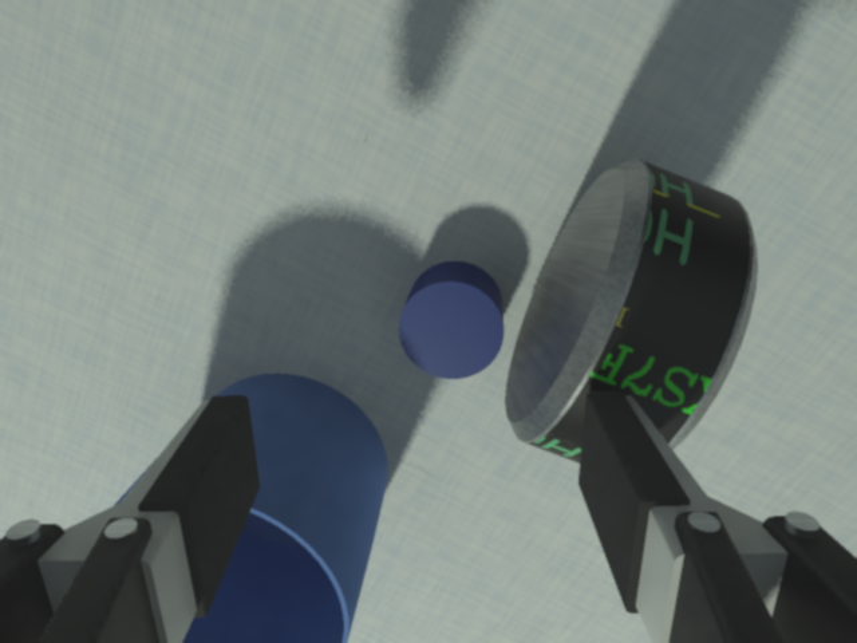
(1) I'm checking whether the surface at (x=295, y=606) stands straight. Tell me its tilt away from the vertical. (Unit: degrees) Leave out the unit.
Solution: 1
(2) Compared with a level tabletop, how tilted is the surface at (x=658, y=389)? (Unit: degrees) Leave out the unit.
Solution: 1
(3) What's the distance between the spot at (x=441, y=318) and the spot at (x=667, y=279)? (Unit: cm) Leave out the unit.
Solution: 8.4
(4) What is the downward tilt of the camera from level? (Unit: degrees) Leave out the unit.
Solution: 67
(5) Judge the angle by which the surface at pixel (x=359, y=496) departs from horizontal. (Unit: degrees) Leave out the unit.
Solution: 89
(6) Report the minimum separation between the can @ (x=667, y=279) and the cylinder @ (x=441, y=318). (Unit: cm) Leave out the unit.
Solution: 0.5
